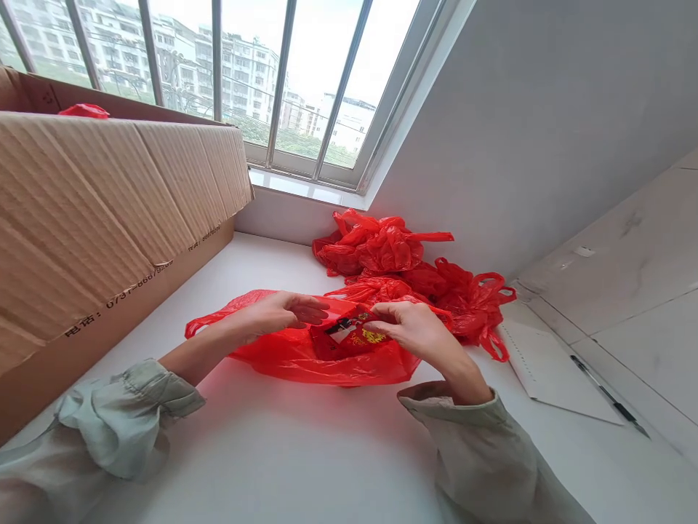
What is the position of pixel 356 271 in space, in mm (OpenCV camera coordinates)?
(15, 29, 514)

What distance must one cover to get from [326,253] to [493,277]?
35.7cm

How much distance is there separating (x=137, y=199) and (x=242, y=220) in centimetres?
39.1

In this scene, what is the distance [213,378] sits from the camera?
23.6 centimetres

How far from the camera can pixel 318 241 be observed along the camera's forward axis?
0.539 m

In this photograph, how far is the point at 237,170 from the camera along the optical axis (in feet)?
1.171

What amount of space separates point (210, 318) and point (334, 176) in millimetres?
660

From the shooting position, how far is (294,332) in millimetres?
337

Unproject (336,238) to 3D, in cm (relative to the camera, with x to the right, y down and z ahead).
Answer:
(-3.0, -7.6, 54.9)

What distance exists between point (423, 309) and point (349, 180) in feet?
1.937

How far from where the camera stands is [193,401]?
18.0 cm

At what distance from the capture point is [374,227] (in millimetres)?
474

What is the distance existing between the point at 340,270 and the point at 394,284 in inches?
5.36

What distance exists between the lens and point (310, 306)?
0.313 metres

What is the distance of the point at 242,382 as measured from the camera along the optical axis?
0.797ft

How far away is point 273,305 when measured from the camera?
0.246m

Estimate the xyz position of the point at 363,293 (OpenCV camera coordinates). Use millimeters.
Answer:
(26, 78, 431)
